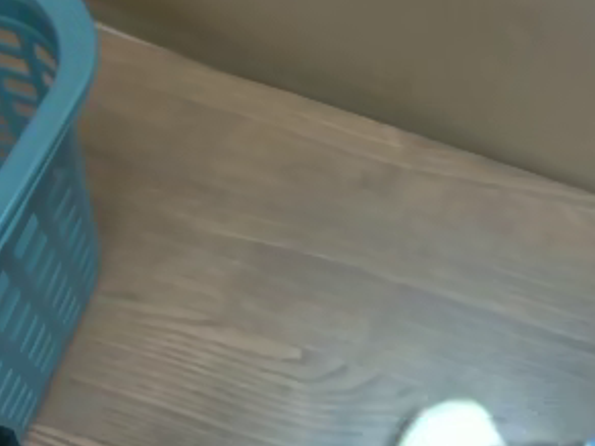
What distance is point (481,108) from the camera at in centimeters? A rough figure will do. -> 63
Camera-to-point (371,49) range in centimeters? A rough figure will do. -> 63
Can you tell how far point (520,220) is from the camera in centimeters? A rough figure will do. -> 65
